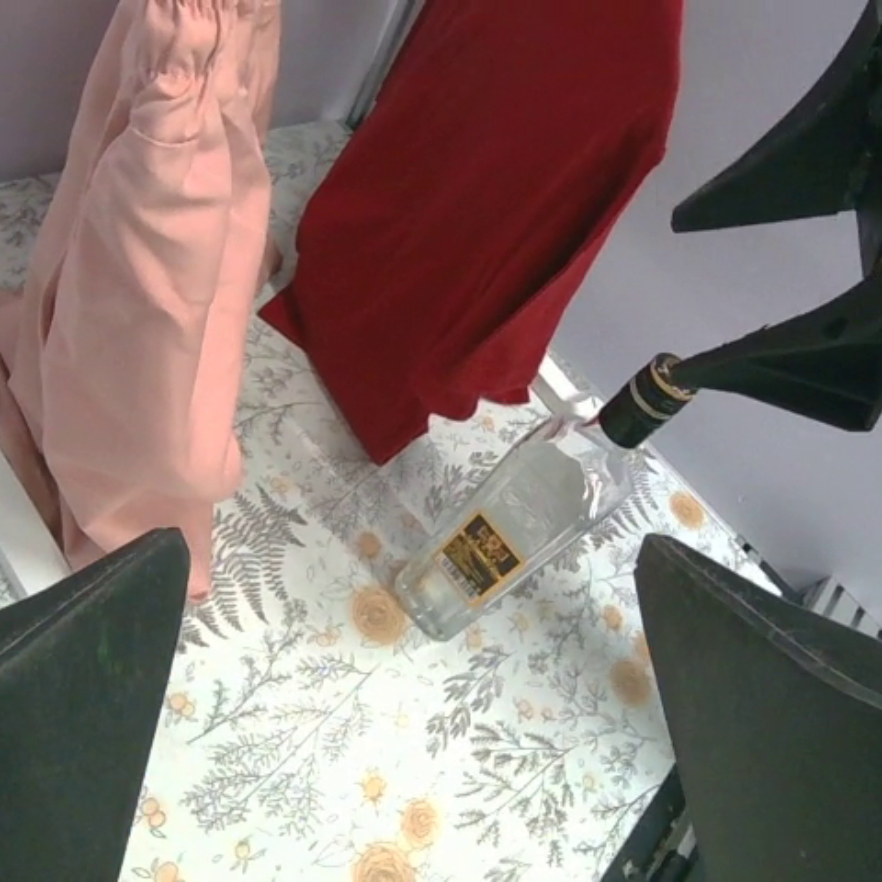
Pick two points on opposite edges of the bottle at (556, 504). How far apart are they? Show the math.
Physical span ≈ 6.7 cm
Endpoints: (513, 447), (581, 536)
Span in pixels = sqrt((581 - 513)^2 + (536 - 447)^2) = 112 px
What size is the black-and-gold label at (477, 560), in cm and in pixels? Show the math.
Physical span ≈ 4.2 cm
Endpoints: (455, 535), (499, 585)
Span in pixels = sqrt((499 - 455)^2 + (585 - 535)^2) = 67 px
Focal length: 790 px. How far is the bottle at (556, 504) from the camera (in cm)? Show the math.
Distance = focal length * physical span / span in pixels = 790 * 6.7 / 112 = 47.3 cm
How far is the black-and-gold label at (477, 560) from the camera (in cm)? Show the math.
Distance = focal length * physical span / span in pixels = 790 * 4.2 / 67 = 49.5 cm
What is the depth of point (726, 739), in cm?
10.6
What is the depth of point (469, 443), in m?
0.71
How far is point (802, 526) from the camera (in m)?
0.83
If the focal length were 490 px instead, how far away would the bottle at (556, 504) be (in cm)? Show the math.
Distance = focal length * physical span / span in pixels = 490 * 6.7 / 112 = 29.3 cm
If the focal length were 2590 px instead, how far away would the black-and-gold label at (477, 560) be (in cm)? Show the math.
Distance = focal length * physical span / span in pixels = 2590 * 4.2 / 67 = 162.4 cm
